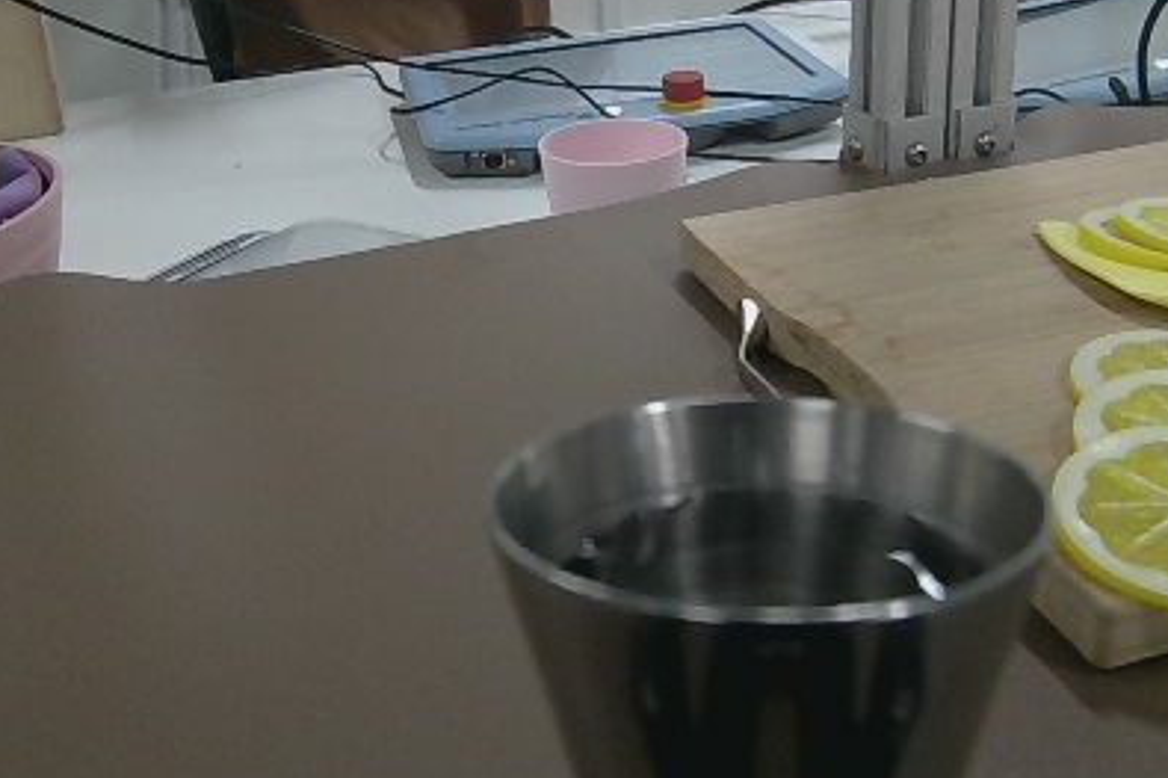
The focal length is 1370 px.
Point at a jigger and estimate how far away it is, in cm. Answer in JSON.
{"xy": [749, 690], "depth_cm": 14.6}
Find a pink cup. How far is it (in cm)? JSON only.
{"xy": [619, 158], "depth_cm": 72.5}
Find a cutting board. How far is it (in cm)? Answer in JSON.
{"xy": [921, 297], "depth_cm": 41.9}
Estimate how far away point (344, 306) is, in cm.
46.9
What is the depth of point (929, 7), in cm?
53.6
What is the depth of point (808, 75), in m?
0.975
